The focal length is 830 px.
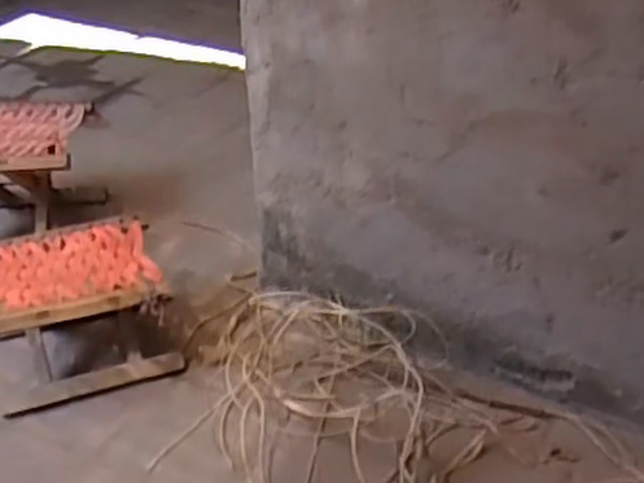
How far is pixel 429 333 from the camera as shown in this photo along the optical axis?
1.335 metres

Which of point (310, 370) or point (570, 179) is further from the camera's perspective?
point (310, 370)

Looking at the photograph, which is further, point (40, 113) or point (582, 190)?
point (40, 113)

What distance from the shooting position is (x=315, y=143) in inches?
50.10

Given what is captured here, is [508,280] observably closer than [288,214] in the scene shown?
Yes

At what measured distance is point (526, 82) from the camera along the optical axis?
1.052 meters

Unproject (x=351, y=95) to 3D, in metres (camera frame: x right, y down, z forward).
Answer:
(0.043, -0.209, 1.196)

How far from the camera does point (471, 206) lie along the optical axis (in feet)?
3.895

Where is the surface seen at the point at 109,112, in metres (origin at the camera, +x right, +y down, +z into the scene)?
(-0.558, -0.340, 2.195)

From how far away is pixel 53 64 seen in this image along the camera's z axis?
8.257 feet

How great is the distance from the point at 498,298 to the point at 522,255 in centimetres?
9.5

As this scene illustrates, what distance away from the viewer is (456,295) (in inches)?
51.16

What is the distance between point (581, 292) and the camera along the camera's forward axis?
46.98 inches

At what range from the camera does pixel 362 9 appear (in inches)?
43.89

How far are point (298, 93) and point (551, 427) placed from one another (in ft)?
2.083

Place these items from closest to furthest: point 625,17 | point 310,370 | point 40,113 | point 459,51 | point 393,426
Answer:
point 625,17, point 459,51, point 393,426, point 310,370, point 40,113

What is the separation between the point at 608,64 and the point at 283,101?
0.478m

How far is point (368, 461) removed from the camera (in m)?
1.152

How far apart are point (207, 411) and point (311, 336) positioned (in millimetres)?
248

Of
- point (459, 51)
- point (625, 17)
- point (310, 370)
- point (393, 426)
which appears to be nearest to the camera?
point (625, 17)

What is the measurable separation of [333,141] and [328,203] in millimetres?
113

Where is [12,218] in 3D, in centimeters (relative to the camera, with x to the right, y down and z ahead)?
(-63.8, -4.8, 171.7)

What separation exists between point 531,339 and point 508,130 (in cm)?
35.6
